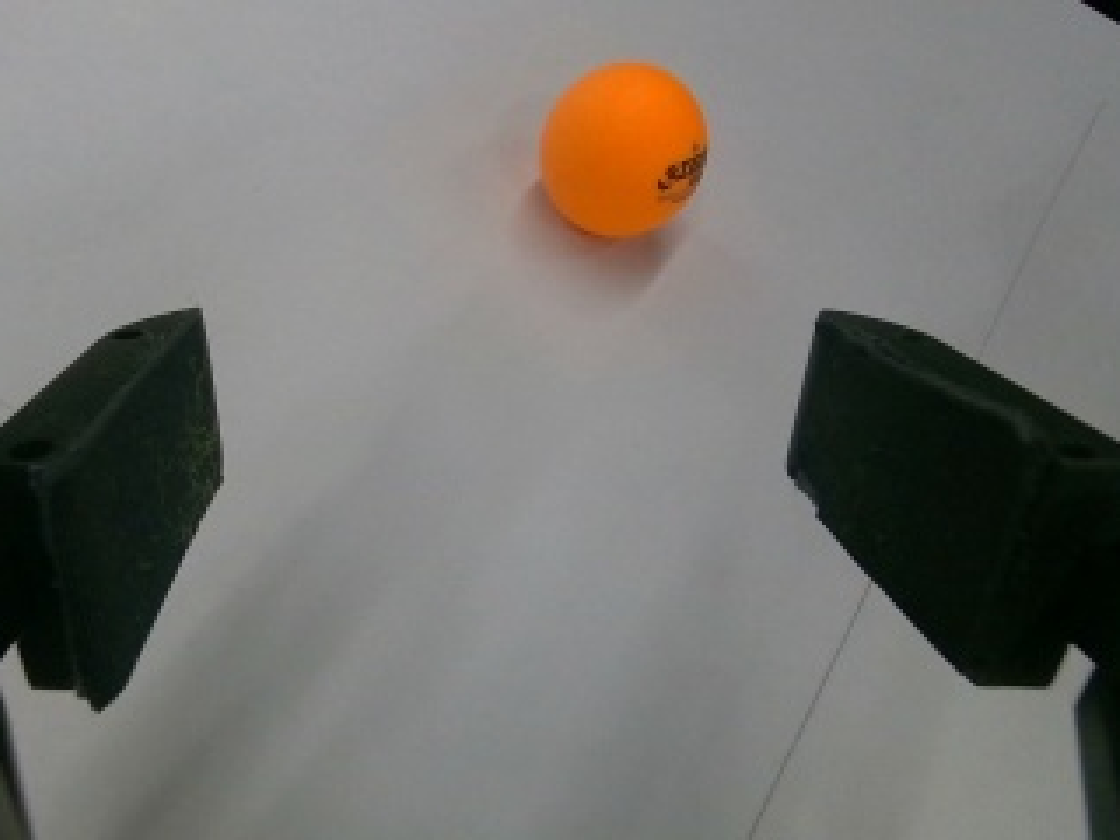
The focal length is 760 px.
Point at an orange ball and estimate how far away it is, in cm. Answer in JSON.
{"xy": [624, 138], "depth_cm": 16.7}
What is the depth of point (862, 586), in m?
0.169
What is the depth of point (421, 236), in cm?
18.7
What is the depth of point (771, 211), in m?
0.218
